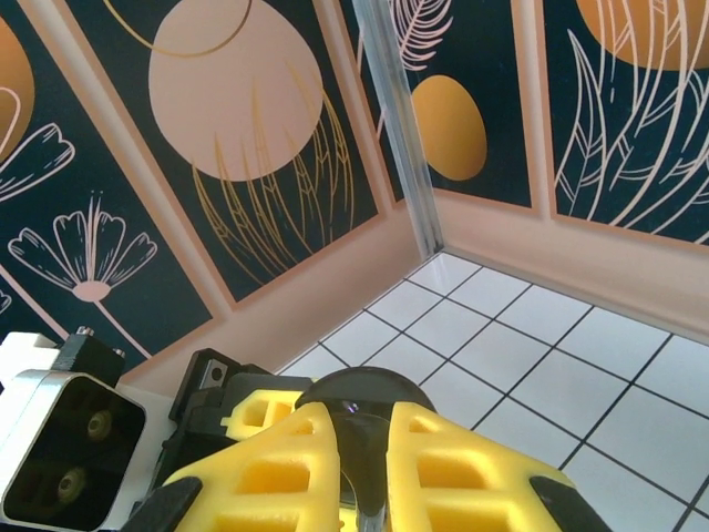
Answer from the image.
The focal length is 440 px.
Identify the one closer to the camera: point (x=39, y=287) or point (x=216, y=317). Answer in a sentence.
It's point (x=39, y=287).

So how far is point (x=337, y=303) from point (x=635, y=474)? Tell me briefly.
Around 50.9 cm.

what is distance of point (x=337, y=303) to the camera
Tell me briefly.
Depth: 80.7 cm.

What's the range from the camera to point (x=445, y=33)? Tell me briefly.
61.8 cm from the camera.

